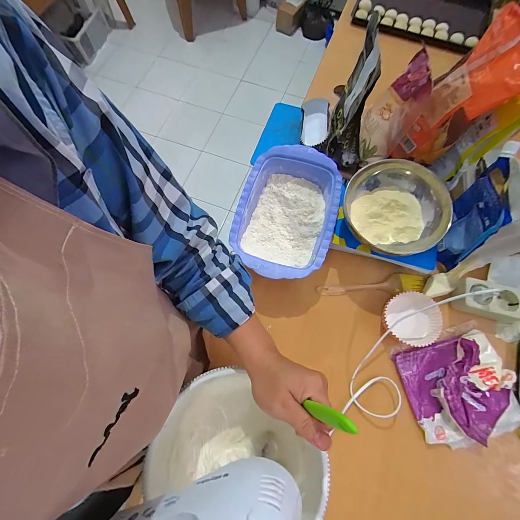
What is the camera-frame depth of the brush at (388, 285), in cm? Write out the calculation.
Edge pixels: (319, 293), (425, 280)
True size across the line of sight ≈ 20.6 cm
Apparent size = √((425 - 319)² + (293 - 280)²) = 107 px
Focal length ≈ 260 px
Distance from the camera = focal length × true size / apparent size = 260 × 20.6 / 107 = 50.1 cm
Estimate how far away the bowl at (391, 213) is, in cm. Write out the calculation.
Edge pixels: (342, 208), (453, 209)
True size across the line of sight ≈ 19.5 cm
Apparent size = √((453 - 342)² + (209 - 208)²) = 111 px
Distance from the camera = focal length × true size / apparent size = 260 × 19.5 / 111 = 45.7 cm
